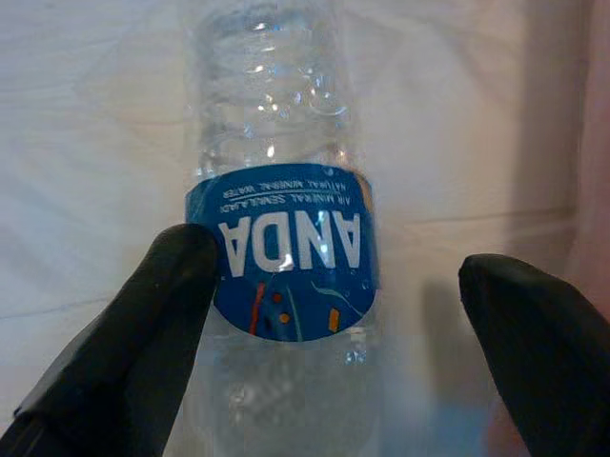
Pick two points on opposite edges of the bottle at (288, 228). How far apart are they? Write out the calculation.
Physical size ≈ 4.4 cm
Opposite edges: (210, 228), (372, 228)
Apparent size = 372 − 210 = 162 px
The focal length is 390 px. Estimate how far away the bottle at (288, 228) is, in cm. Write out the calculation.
Depth = focal length × physical size ÷ apparent size = 390 × 4.4 ÷ 162 = 10.6 cm
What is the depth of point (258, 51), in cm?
12.2
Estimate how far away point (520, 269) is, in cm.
8.2
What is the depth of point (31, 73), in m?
0.164
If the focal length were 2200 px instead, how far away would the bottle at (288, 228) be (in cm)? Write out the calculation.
Depth = focal length × physical size ÷ apparent size = 2200 × 4.4 ÷ 162 = 59.8 cm
